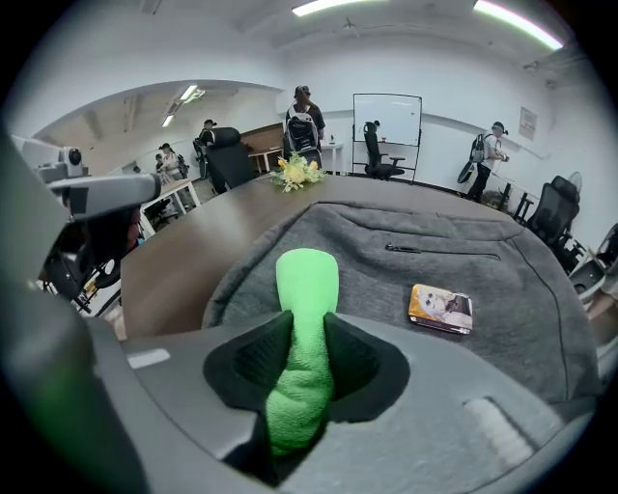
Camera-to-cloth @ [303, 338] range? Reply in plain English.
Approximately 9.3 cm.
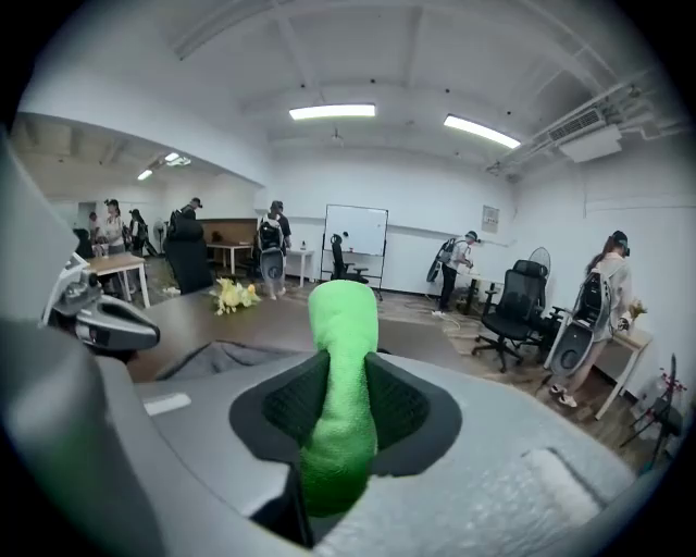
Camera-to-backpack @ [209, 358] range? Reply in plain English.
Approximately 26.4 cm.
